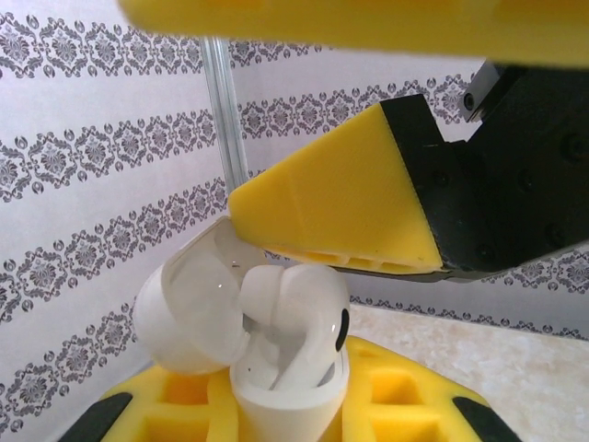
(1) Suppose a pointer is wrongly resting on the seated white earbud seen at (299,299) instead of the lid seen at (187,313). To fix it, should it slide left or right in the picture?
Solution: left
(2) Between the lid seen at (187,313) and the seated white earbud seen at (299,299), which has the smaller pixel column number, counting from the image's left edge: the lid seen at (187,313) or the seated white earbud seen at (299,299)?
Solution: the lid
